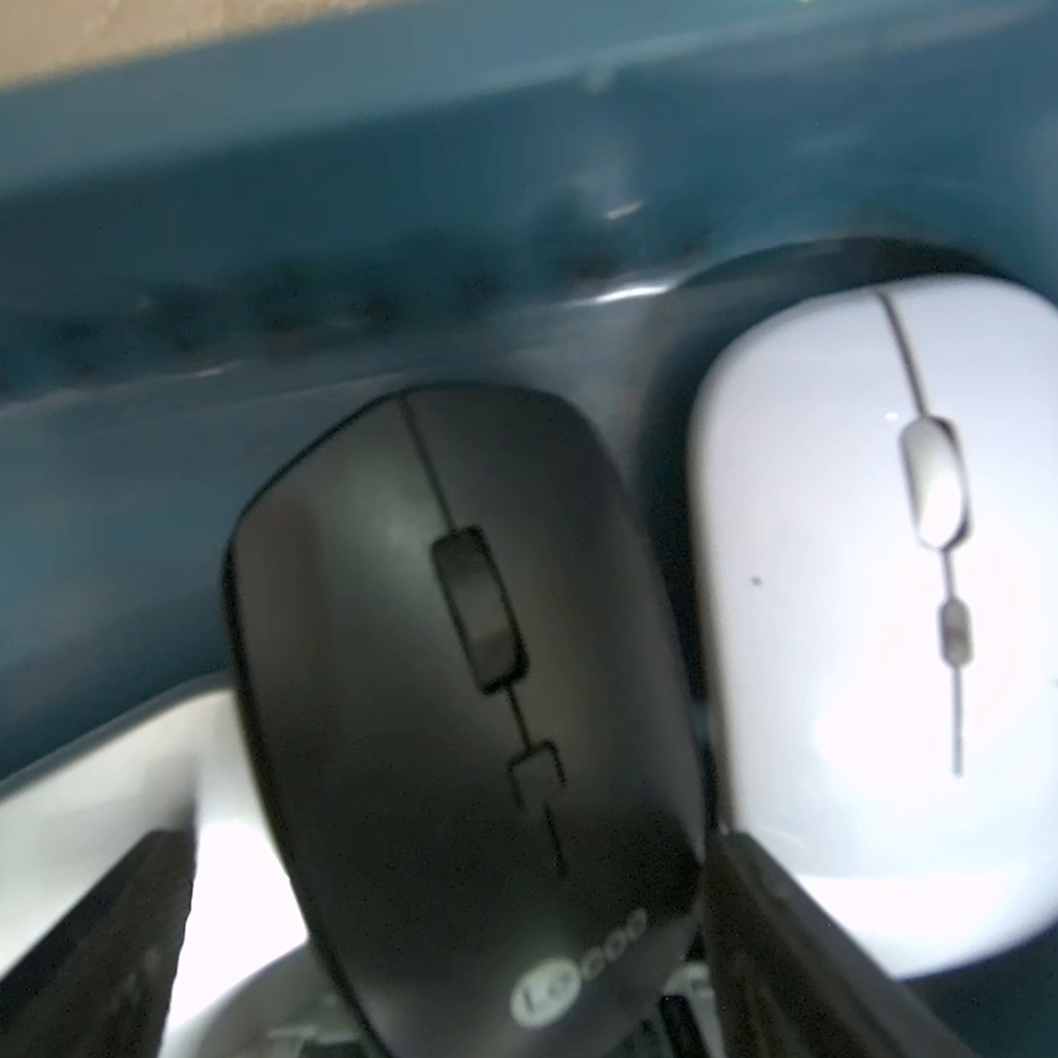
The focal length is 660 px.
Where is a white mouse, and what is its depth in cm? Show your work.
Location: (913, 532)
Opposite edges: (891, 285), (951, 966)
Span in the image = √((951 − 891)² + (966 − 285)²) = 684 px
Real span ≈ 8.7 cm
Distance = focal length × real span ÷ span in the image = 660 × 8.7 ÷ 684 = 8.4 cm
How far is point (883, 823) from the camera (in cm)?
8.7
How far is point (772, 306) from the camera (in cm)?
9.5
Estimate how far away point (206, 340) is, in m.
0.09
